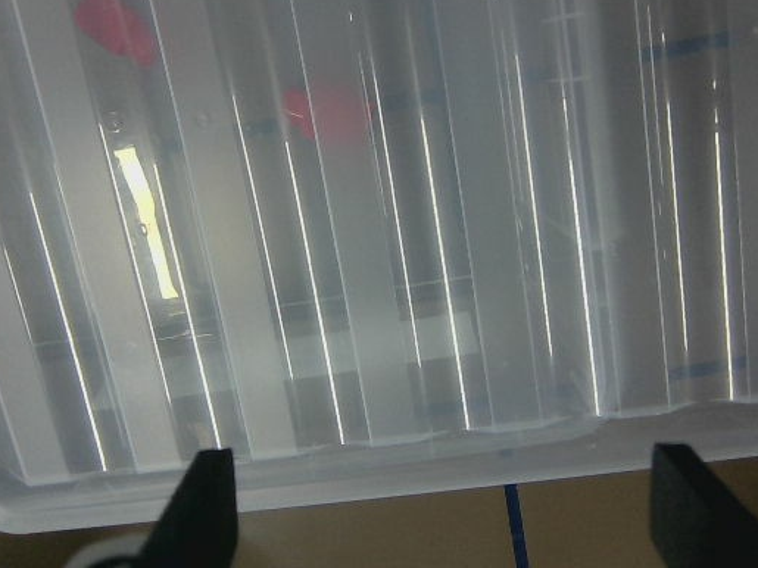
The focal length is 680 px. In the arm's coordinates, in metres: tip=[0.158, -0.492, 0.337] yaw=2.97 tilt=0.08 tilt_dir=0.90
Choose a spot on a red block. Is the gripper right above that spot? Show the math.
Red block: at (112, 24)
Going straight down, the gripper lands at: (428, 279)
Offset right in the picture ~ -0.143 m
Offset up in the picture ~ 0.120 m
Picture right, in the arm's axes = (cos(yaw), sin(yaw)) = (cos(2.97), sin(2.97)) = (-0.985, 0.171)
Picture up, in the arm's axes = (-sin(yaw), cos(yaw)) = (-0.171, -0.985)
Move = offset right * picture right + offset up * picture up = -0.143 * (-0.985, 0.171) + 0.120 * (-0.171, -0.985) = (0.120, -0.143) m
Target = tip + move = (0.158, -0.492) + (0.120, -0.143) = (0.278, -0.635) m
Distance to move = sqrt(0.120**2 + (-0.143)**2) = 0.187 m
Lined up (within 0.02 m)? 0.187 >= 0.02, so no
